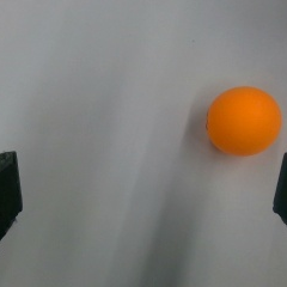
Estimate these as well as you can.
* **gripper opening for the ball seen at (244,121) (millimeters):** 38
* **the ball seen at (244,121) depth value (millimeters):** 134
